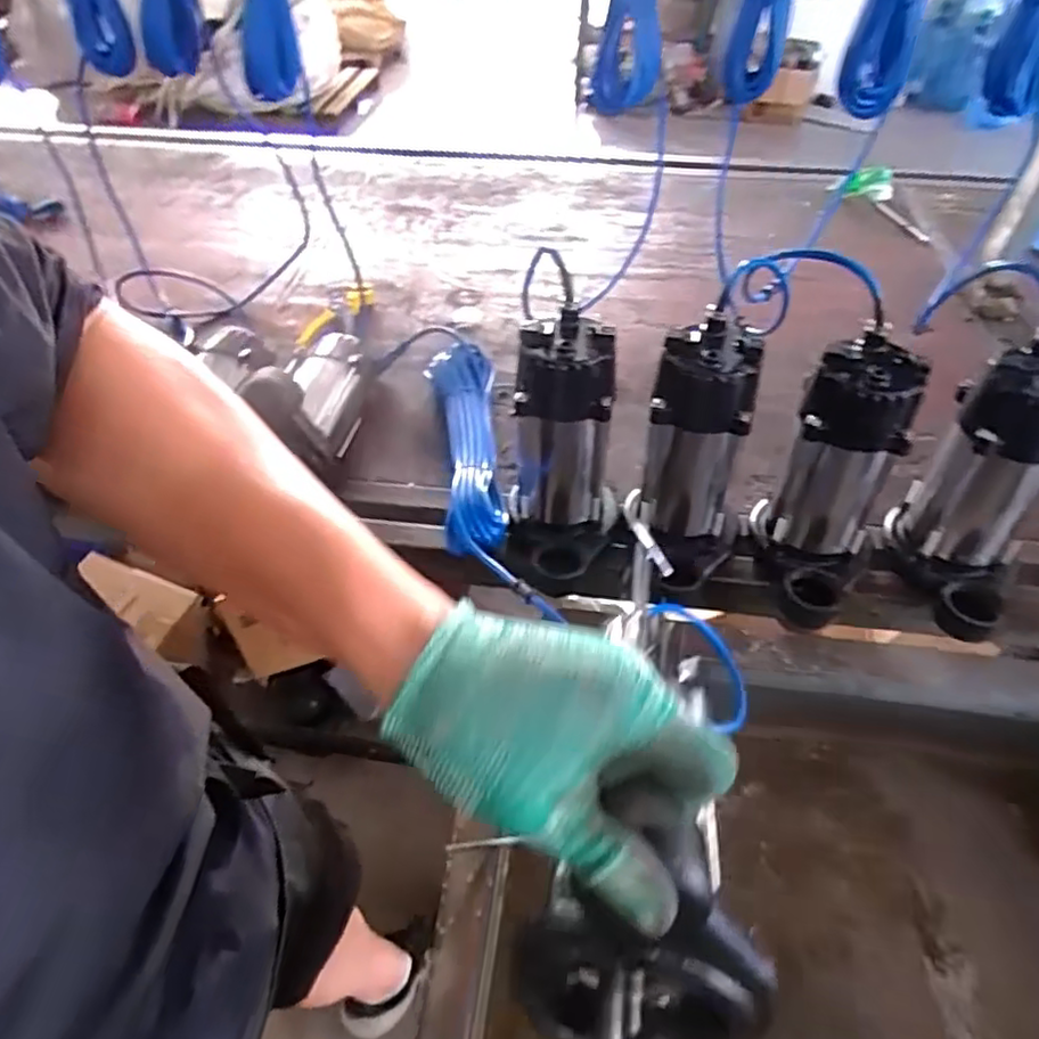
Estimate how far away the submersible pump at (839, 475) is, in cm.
66.9
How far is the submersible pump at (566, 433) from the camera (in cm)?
71.5
